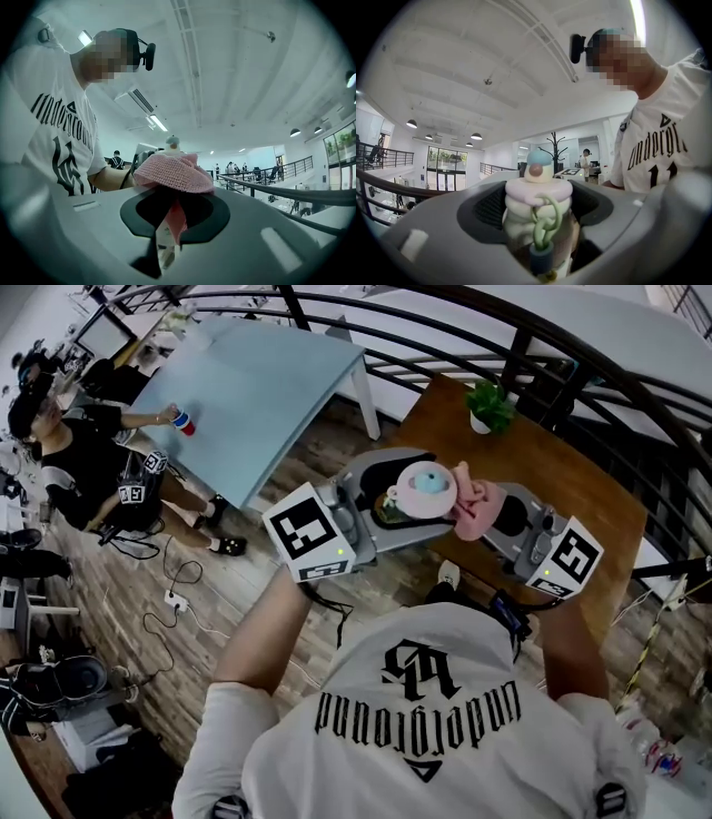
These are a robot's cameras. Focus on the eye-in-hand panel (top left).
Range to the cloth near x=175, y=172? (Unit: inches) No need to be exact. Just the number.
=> 3
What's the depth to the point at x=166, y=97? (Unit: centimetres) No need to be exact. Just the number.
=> 263
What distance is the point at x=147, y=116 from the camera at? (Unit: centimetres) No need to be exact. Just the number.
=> 257
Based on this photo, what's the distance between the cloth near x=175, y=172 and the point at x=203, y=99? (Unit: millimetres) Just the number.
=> 3240
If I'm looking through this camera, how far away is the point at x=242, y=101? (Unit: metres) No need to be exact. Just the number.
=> 2.67
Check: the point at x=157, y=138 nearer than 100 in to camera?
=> No
